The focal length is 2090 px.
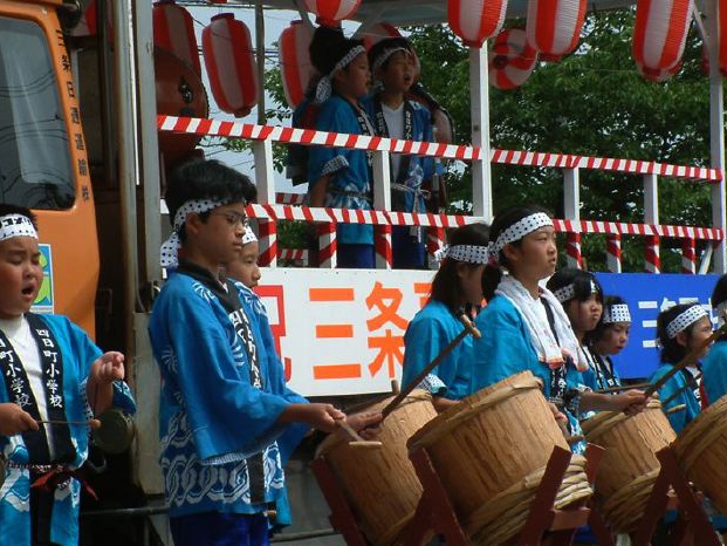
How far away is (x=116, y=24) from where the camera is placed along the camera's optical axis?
26.6 feet

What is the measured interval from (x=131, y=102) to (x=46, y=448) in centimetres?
249

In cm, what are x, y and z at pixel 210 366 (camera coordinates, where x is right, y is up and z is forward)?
(-43, -26, 584)

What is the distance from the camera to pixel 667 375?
7.96 m

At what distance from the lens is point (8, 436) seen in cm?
574

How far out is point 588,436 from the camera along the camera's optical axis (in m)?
9.11

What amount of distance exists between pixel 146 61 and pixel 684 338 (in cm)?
431

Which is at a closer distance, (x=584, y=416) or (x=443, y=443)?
(x=443, y=443)

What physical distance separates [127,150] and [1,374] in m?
2.39

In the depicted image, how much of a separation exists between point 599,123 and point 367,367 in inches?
715

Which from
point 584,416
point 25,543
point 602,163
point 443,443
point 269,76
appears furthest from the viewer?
point 269,76

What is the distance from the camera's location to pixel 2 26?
7543 millimetres

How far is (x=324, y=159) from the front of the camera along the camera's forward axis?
1112cm

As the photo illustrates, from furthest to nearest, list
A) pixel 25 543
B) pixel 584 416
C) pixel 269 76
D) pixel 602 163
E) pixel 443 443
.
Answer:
pixel 269 76, pixel 602 163, pixel 584 416, pixel 443 443, pixel 25 543

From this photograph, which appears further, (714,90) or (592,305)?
(714,90)

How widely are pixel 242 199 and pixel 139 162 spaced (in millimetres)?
1973

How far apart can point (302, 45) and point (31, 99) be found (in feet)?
28.1

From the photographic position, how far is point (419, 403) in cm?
785

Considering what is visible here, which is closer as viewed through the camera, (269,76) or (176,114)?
(176,114)

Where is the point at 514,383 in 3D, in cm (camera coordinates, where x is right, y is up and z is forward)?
(50, -36, 686)

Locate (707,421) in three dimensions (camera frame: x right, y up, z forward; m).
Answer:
(1.30, -0.56, 7.91)

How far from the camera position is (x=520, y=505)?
6.68 m

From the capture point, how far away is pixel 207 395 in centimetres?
587
